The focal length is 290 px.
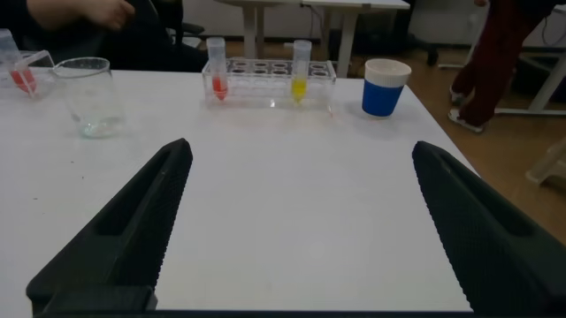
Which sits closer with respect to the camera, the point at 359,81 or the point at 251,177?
the point at 251,177

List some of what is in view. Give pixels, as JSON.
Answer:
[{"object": "clear glass beaker", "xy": [88, 95]}]

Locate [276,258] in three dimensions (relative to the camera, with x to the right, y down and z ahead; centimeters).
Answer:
(-0.5, 10.4, 30.9)

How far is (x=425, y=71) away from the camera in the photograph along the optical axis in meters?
2.71

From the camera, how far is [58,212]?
345 mm

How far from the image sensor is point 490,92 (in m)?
1.66

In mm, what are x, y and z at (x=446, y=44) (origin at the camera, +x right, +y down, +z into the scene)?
(1919, -1363, 3297)

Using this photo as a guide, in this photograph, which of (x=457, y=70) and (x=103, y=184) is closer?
(x=103, y=184)

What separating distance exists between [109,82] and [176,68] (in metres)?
0.64

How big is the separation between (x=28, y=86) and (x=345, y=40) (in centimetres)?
160.0

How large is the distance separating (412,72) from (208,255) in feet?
9.44

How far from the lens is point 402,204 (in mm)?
376

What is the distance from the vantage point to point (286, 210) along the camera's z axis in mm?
361

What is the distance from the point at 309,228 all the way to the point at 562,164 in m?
1.76

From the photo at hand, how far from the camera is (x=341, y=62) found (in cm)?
181.8

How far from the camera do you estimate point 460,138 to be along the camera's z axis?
1.84 meters

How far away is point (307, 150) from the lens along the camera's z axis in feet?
1.51

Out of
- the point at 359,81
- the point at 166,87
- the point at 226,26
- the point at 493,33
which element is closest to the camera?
the point at 166,87
